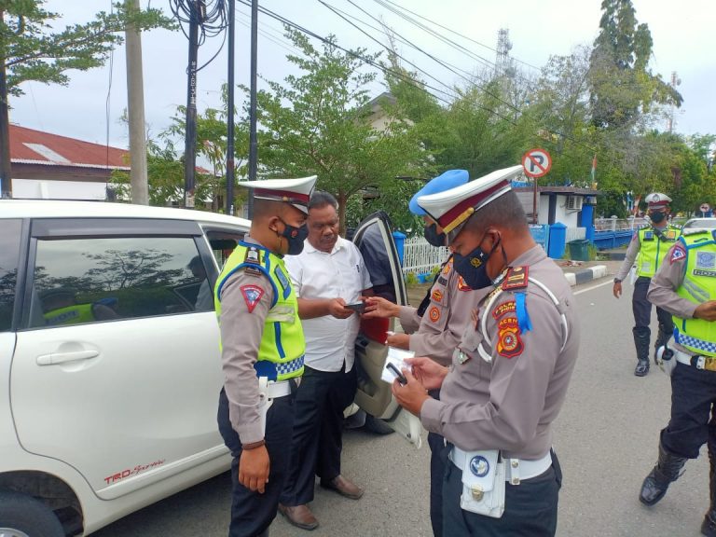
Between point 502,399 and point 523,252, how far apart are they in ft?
1.39

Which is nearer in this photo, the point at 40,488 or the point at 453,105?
the point at 40,488

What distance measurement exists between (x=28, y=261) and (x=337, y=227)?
1.43 metres

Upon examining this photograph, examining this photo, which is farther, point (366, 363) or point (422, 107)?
point (422, 107)

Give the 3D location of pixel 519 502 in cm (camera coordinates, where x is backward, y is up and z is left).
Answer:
(-146, -66, -46)

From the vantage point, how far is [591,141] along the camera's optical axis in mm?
25438

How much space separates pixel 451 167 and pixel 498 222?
14.2 metres

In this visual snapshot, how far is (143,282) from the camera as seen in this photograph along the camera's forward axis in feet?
8.10

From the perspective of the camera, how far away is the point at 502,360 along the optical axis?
4.36ft

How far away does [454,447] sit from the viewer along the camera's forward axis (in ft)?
5.26

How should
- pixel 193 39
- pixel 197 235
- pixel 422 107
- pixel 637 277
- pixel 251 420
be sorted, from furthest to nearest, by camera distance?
pixel 422 107 > pixel 193 39 > pixel 637 277 > pixel 197 235 > pixel 251 420

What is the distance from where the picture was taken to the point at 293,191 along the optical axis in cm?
205

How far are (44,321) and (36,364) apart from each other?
197 millimetres

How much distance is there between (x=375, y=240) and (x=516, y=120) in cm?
1629

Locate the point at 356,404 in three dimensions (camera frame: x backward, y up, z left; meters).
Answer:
(-3.25, -0.85, 0.01)

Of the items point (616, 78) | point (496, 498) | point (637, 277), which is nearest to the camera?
point (496, 498)

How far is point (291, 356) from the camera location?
207 centimetres

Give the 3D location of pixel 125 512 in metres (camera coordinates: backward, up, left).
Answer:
(-2.30, -1.09, 1.04)

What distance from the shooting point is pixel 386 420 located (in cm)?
302

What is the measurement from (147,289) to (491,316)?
174 centimetres

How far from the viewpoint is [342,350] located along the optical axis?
2887 mm

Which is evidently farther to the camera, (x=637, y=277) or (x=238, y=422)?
(x=637, y=277)

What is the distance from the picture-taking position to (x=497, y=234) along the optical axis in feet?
4.76
